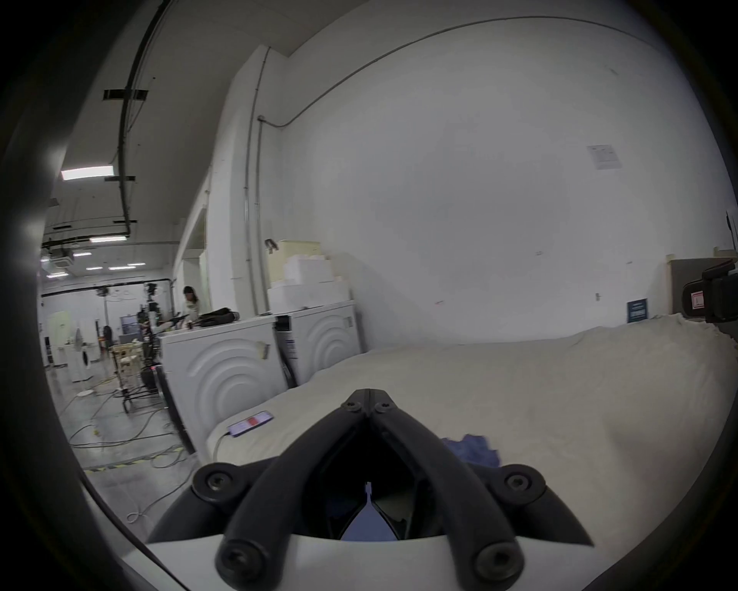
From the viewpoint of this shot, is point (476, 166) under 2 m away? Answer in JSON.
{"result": true}
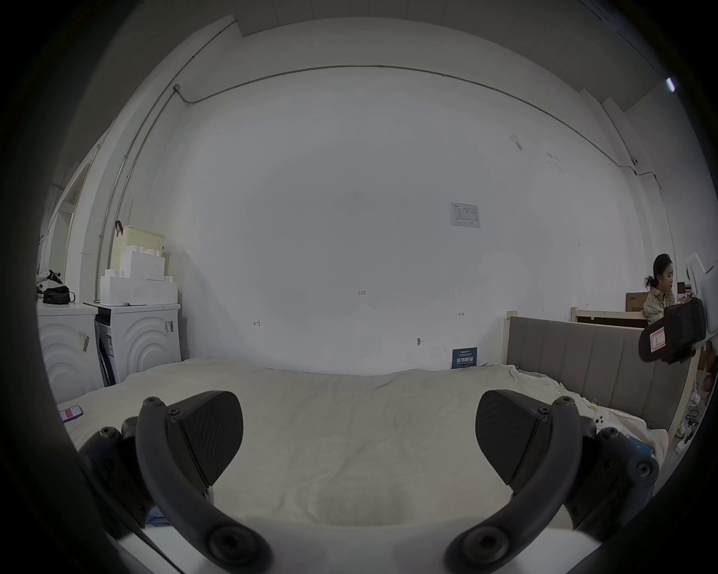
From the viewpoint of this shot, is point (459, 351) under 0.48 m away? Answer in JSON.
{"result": false}
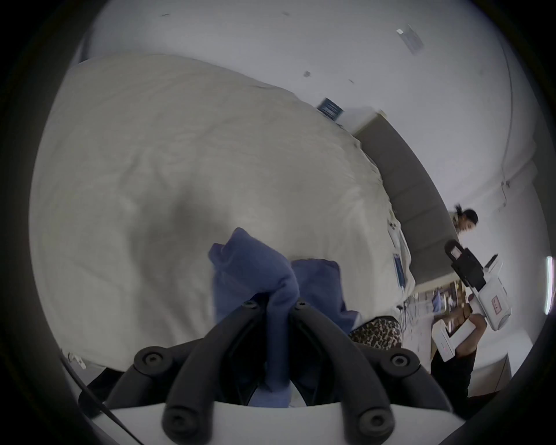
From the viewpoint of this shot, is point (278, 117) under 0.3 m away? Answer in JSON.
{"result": false}
